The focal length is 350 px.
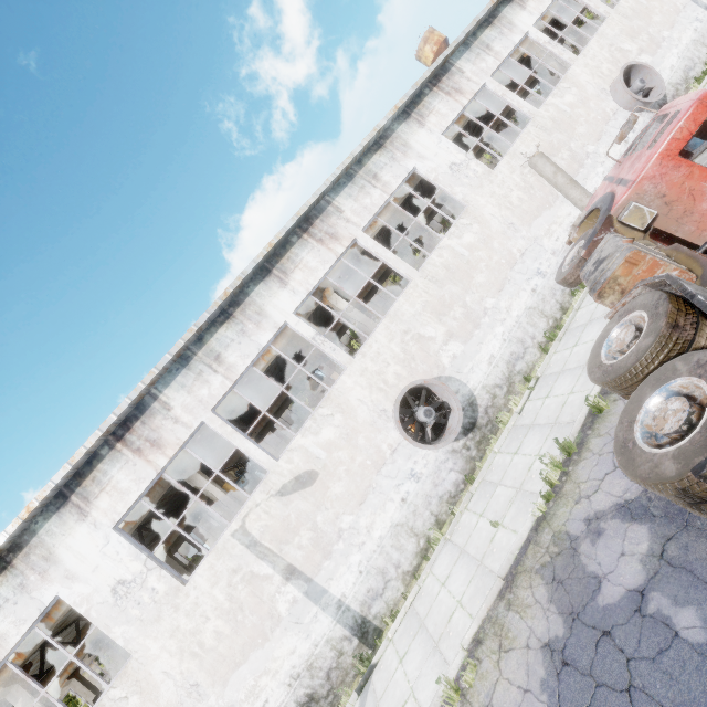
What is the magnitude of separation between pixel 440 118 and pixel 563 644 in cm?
1698

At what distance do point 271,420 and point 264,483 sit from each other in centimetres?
1859

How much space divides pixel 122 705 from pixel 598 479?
1286 cm

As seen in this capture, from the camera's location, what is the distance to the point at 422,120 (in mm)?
14555

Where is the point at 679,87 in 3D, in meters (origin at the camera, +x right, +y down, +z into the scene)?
(15.48, -12.60, 16.77)

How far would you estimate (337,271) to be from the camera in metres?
15.8

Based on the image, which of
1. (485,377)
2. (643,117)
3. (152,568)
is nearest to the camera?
(152,568)

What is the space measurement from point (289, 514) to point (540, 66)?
48.9 metres

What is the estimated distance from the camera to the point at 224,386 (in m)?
11.3

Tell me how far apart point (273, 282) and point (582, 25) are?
53675 mm

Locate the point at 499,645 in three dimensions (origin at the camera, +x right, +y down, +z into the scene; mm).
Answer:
(2667, 5324, 6441)

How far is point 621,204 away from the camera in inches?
259

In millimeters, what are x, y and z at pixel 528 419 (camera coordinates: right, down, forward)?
(5317, 1996, 10734)

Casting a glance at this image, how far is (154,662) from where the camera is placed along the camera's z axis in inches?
372

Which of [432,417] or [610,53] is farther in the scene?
[610,53]

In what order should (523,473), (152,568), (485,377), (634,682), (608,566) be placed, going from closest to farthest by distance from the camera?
(634,682)
(608,566)
(523,473)
(152,568)
(485,377)

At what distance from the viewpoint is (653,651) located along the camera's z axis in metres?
4.41

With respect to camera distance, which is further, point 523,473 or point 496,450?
point 496,450

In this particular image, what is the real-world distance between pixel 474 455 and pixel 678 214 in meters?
8.15

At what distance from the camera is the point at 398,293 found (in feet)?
139

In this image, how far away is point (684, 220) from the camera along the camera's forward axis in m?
6.35

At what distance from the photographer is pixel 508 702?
562cm

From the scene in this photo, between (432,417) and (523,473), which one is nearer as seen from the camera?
(523,473)
